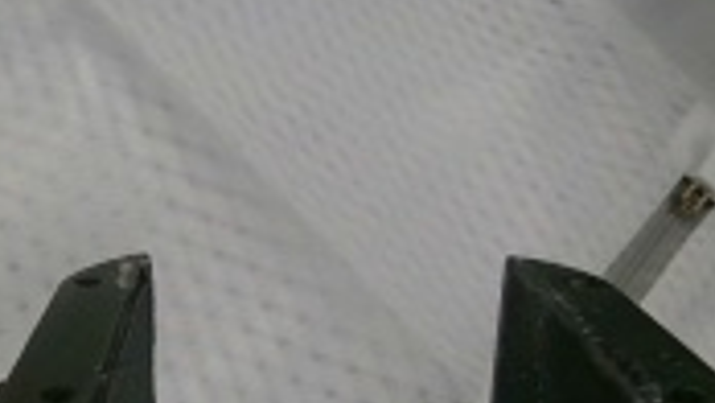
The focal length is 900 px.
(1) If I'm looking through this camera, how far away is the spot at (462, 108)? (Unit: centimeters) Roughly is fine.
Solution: 24
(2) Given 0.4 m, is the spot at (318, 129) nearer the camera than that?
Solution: Yes
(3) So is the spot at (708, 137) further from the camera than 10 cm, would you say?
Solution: Yes
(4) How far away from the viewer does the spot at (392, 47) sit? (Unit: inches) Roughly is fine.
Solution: 9
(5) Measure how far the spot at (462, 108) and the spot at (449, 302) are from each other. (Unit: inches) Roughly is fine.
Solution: 2
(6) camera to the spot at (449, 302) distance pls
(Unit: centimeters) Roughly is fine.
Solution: 21
